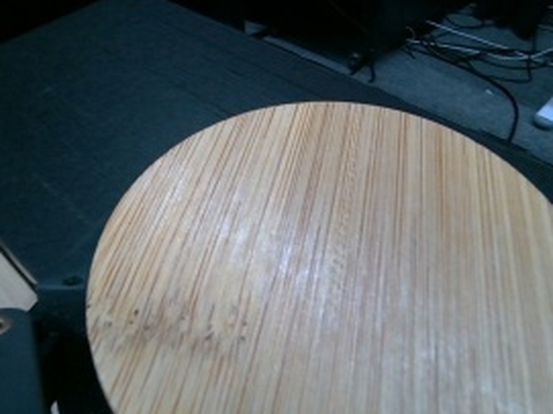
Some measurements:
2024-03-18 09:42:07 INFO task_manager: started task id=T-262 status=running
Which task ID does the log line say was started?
The log line says task T-262 was started.
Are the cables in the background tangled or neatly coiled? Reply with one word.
Tangled
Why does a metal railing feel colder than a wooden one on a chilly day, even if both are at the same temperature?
Metal conducts heat away from your hand much faster than wood does.
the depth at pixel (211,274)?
2.7 inches
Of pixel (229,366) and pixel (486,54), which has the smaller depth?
pixel (229,366)
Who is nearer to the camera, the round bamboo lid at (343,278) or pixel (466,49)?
the round bamboo lid at (343,278)
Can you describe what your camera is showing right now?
A round, light-brown piece with a striped wood or bamboo grain fills much of the view, with a dark surface behind it and some cables in the background at the top right.
